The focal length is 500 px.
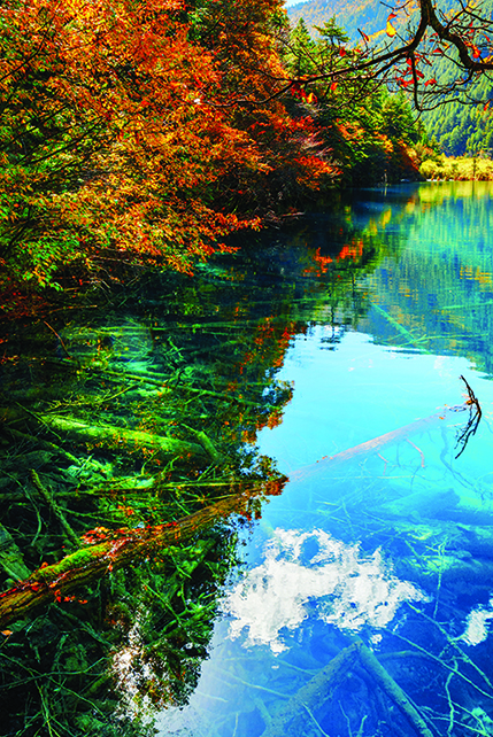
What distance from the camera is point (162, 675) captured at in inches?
141

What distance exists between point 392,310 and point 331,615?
843cm

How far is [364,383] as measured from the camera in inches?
294

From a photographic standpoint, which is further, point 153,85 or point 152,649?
point 153,85

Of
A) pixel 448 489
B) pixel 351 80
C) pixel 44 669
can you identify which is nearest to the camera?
pixel 351 80

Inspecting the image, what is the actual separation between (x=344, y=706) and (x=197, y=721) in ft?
2.89

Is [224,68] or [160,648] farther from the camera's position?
[224,68]

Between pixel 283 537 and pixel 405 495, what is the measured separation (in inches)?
51.1

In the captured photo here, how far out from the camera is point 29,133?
568 cm

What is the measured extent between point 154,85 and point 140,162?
0.99 metres

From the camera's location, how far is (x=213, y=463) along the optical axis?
220 inches

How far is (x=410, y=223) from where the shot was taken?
77.9 ft

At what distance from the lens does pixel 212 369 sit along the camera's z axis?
7.86m

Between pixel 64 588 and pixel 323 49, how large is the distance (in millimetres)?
26885

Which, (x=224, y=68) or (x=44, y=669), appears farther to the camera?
(x=224, y=68)

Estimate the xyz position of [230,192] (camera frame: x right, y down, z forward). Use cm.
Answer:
(-42, -590, 1608)

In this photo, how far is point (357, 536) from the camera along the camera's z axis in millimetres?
4460

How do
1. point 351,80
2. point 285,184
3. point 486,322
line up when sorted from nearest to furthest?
point 351,80, point 486,322, point 285,184

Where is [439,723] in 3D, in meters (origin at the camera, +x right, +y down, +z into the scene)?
(1.16, 2.04, 3.03)

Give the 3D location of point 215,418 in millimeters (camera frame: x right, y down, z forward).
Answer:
(-323, 564, 6491)

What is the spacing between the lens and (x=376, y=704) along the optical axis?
321 centimetres

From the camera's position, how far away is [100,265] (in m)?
10.3

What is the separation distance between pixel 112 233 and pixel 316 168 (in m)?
14.9
